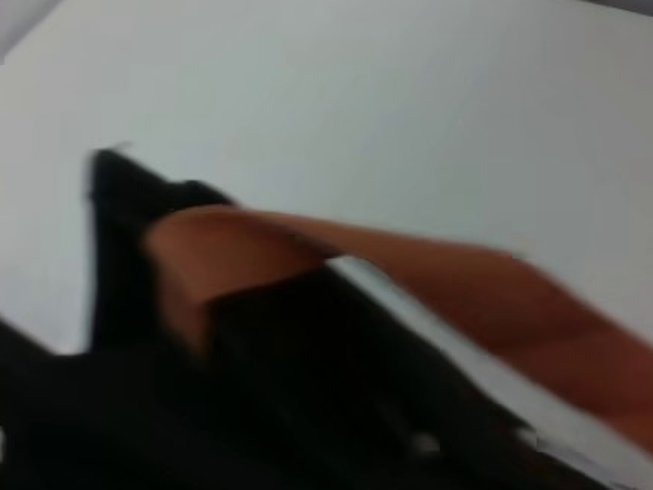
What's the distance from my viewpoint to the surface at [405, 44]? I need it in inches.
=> Its depth is about 21.2 in.
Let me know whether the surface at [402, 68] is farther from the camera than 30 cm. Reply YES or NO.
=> YES
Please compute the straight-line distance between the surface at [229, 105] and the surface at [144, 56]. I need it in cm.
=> Just about 10.4 cm.
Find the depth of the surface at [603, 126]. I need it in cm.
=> Around 44.9 cm.
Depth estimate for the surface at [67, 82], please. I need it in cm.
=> Estimated at 65.7 cm.
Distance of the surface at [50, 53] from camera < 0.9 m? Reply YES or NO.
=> YES
